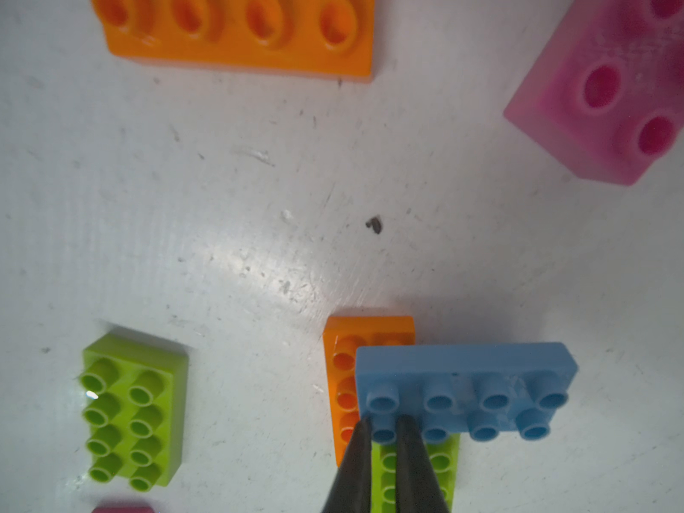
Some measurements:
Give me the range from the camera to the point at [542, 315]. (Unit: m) 0.102m
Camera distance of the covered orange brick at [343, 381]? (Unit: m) 0.104m
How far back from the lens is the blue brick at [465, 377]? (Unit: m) 0.089m
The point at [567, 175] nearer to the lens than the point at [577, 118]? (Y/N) N
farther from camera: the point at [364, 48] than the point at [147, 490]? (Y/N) N
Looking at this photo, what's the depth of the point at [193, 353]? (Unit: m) 0.116m
